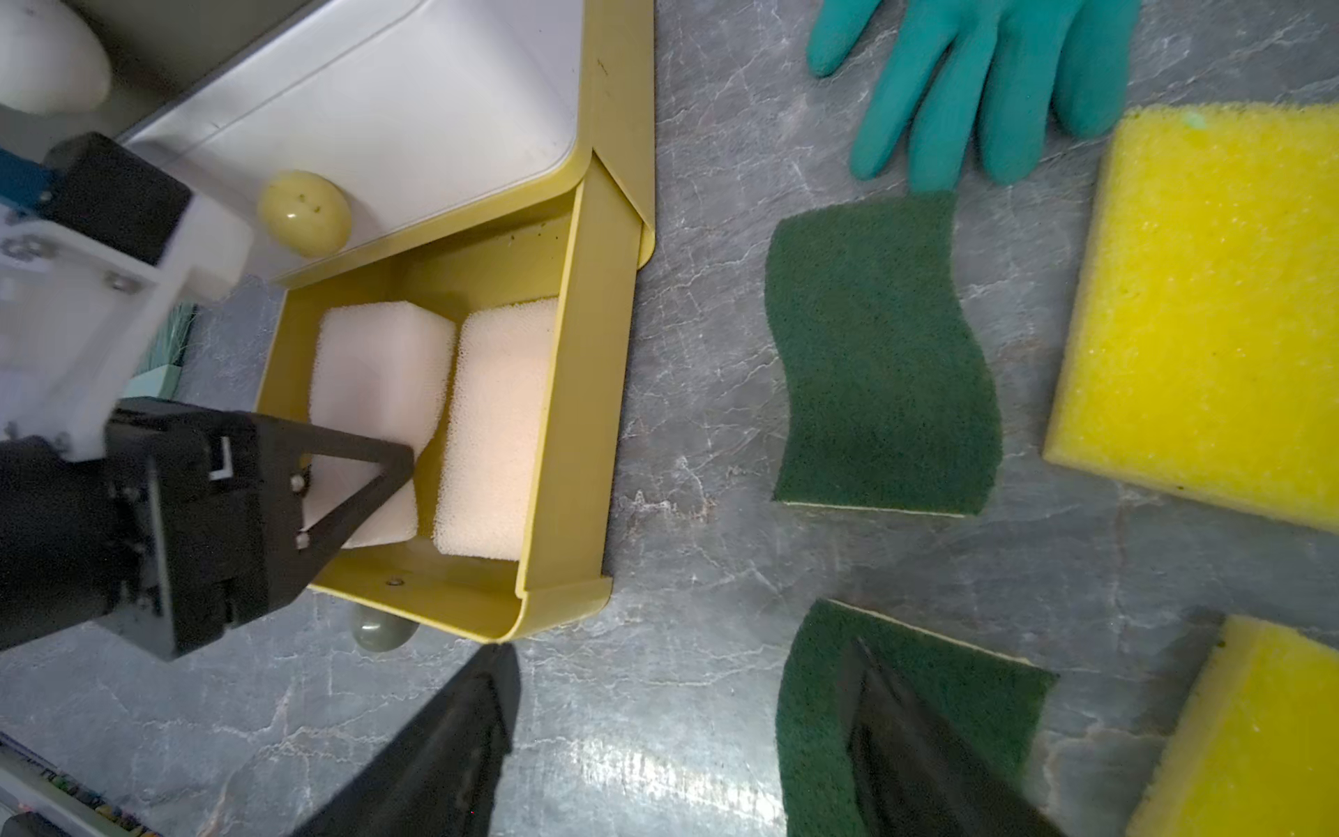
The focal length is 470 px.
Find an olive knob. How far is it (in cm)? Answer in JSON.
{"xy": [381, 630], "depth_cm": 21.0}
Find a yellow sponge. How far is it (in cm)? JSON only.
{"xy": [1218, 304], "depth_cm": 13.9}
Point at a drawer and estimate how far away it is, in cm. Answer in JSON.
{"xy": [579, 405], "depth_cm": 19.3}
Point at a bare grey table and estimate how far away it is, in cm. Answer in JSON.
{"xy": [689, 508], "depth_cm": 20.6}
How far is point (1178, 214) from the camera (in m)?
0.148
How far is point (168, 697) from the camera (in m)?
0.314
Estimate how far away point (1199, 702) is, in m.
0.132
